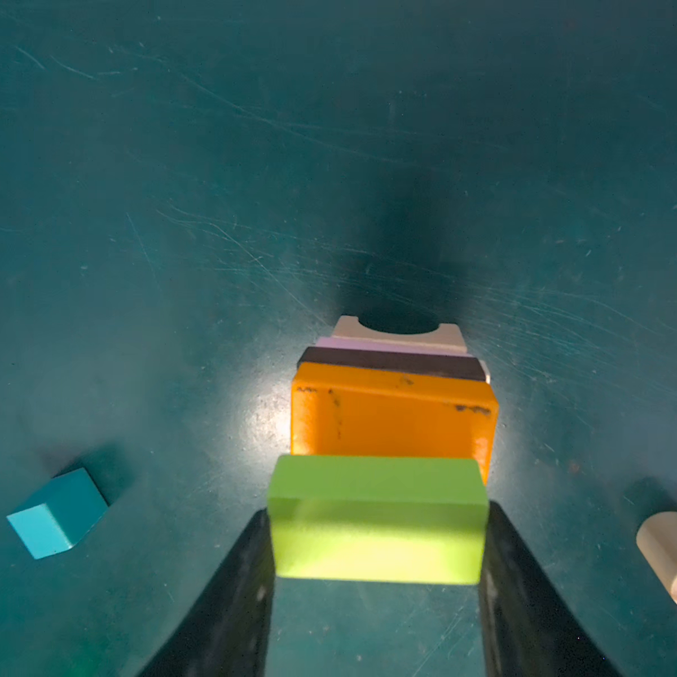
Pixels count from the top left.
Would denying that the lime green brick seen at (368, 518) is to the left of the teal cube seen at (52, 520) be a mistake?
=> No.
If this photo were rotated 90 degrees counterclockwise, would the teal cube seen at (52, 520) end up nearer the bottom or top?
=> Bottom.
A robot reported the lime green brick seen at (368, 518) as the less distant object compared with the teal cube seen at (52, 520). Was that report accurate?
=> Yes.
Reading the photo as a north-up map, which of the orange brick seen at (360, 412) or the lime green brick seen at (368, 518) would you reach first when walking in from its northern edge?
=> The orange brick.
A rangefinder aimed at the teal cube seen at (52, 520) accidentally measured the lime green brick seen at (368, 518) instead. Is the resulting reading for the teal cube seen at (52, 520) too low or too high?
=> Too low.
